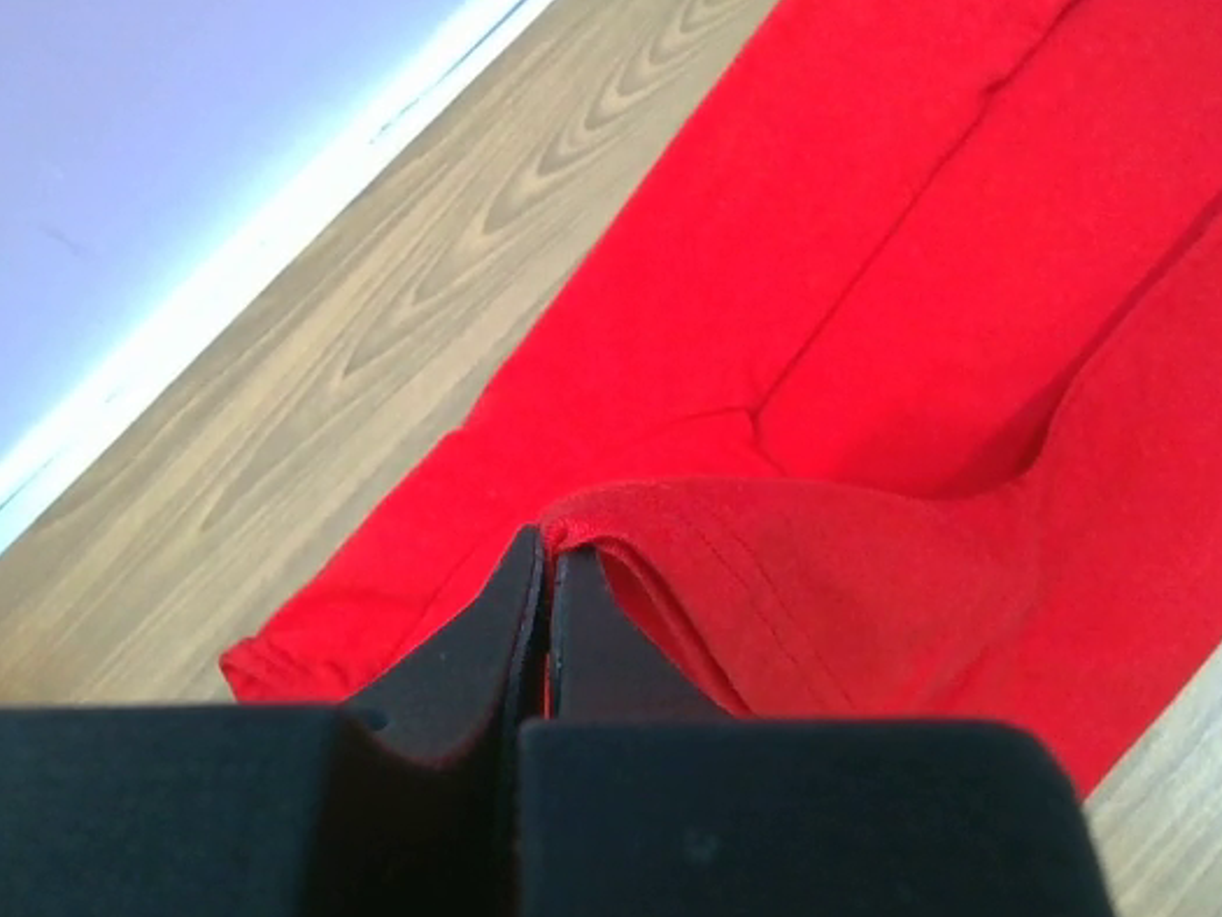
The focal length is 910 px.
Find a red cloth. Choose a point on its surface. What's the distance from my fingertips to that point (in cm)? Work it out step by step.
Where the fingertips would meet: at (553, 547), depth ≈ 14.9 cm
Red cloth: at (925, 399), depth ≈ 34.7 cm
Forward = object depth − fingertip depth = 34.7 − 14.9 = 19.8 cm
Right of the fingertips ≈ 13.3 cm
Down from the fingertips ≈ -3.1 cm
Total distance = √(forward² + right² + down²) = √(19.8² + 13.3² + (-3.1)²) = 24.1 cm
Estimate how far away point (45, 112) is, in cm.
33.6
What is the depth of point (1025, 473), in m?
0.33
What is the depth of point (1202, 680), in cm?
30.7
